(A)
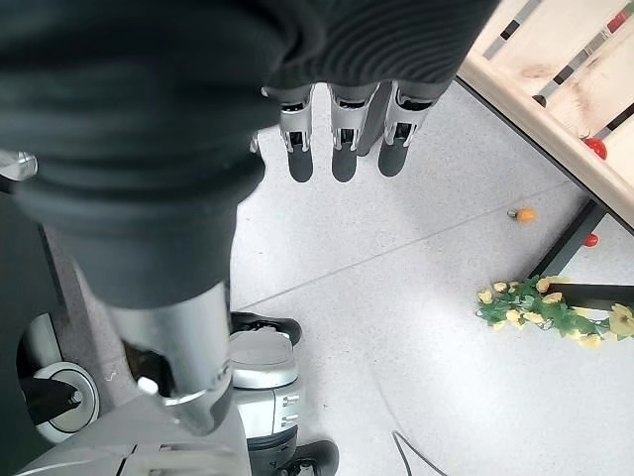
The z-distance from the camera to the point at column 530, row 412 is 63 centimeters.
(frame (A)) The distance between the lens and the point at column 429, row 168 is 69 centimeters.
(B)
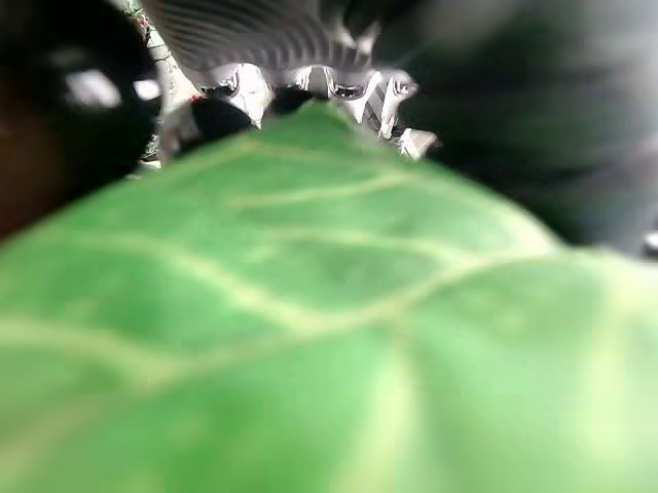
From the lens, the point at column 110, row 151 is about 9 centimeters away.
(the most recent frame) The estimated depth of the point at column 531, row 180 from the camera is 8 centimeters.
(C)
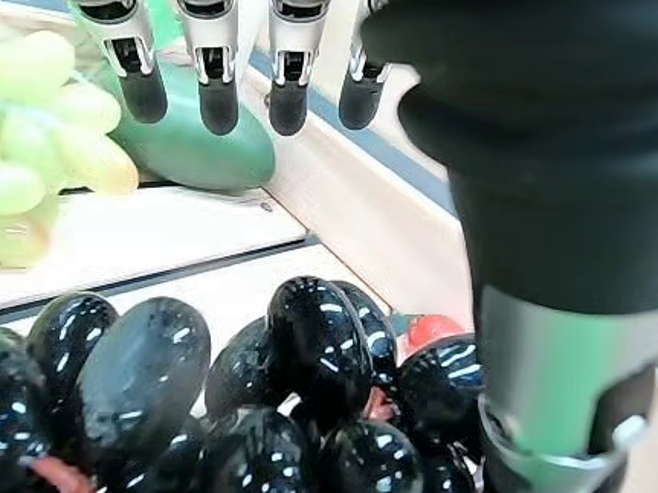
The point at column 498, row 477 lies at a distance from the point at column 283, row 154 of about 36 centimeters.
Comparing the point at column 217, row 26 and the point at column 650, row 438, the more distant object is the point at column 650, row 438.
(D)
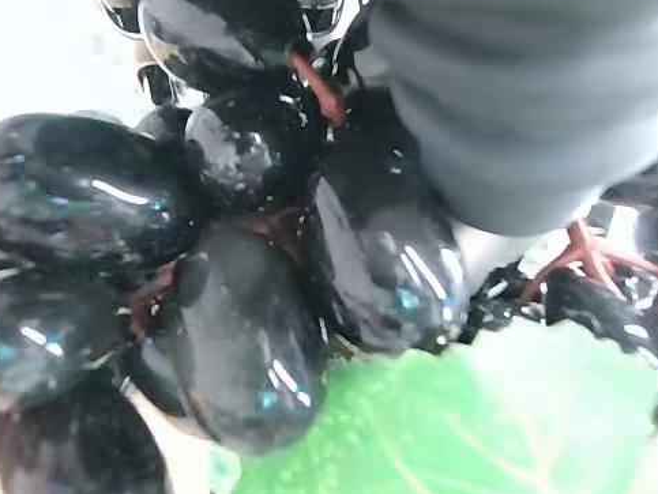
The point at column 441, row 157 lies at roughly 6 centimeters from the camera.
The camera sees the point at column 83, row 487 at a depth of 6 centimeters.
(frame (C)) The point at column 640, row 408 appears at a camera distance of 8 centimeters.
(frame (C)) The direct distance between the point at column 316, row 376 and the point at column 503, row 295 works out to 4 centimeters.
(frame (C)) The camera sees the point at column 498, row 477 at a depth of 8 centimeters.
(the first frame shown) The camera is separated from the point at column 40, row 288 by 52 centimeters.
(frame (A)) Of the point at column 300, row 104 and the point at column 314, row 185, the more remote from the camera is the point at column 314, row 185.
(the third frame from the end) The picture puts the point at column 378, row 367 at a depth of 5 centimeters.
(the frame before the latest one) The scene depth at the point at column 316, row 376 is 9 centimeters.
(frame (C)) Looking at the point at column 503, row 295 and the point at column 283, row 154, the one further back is the point at column 283, row 154.
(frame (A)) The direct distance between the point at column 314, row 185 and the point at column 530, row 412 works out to 64 centimeters.
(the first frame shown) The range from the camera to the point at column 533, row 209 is 68 centimeters.
